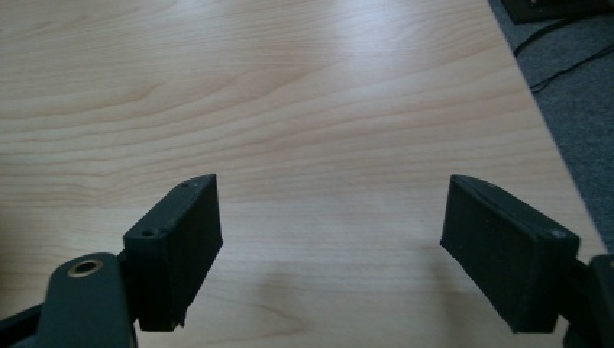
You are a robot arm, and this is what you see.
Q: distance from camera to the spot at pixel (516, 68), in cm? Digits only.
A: 15.3
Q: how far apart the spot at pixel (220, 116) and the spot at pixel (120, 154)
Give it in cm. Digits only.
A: 5.7
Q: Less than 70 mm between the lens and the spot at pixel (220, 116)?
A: Nope.
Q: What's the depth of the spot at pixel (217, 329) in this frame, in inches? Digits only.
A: 4.4
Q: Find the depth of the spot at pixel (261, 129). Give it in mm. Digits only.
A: 161
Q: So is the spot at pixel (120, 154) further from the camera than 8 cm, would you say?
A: Yep.
